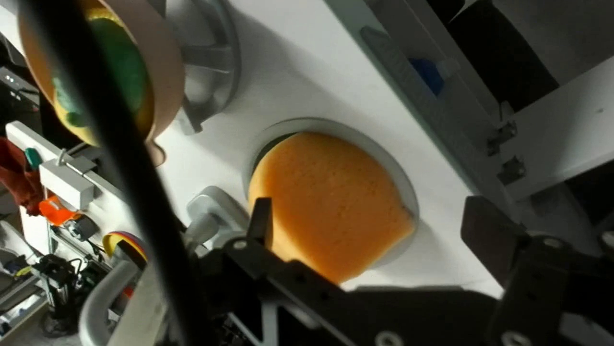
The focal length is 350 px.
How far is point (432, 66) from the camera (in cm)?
46.1
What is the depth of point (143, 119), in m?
0.225
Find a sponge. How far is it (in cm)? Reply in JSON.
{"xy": [342, 219], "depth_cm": 25.6}
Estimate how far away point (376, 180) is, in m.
0.267
